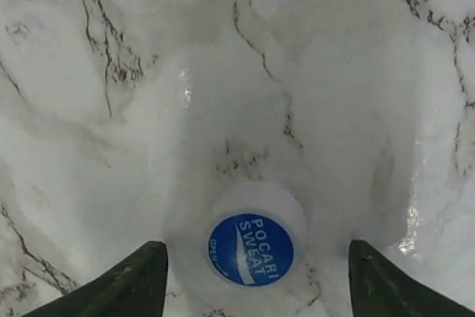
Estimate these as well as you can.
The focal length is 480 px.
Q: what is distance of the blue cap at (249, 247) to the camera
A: It's roughly 13.6 cm from the lens.
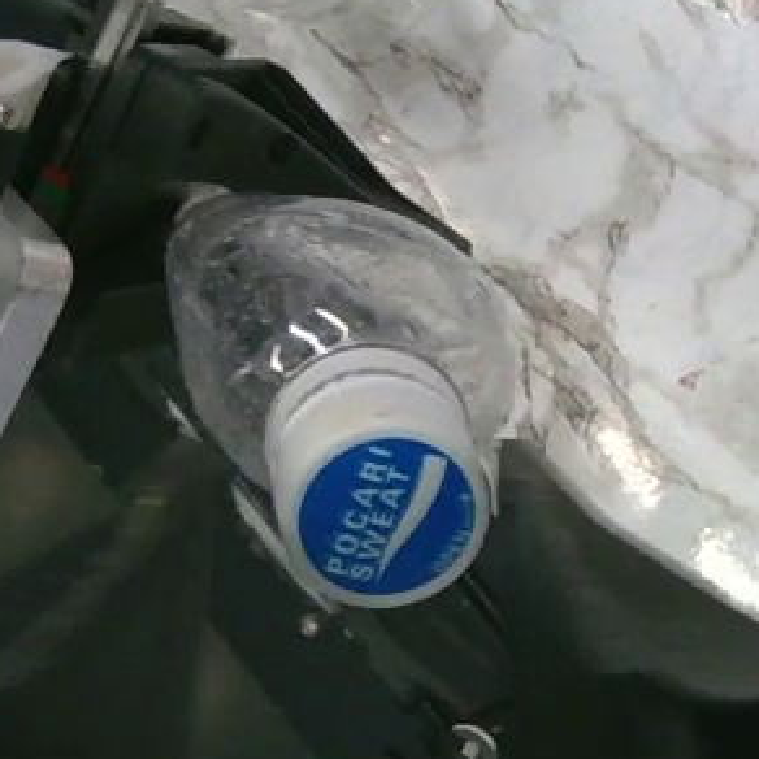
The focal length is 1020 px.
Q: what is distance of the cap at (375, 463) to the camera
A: It's roughly 13.6 cm from the lens.
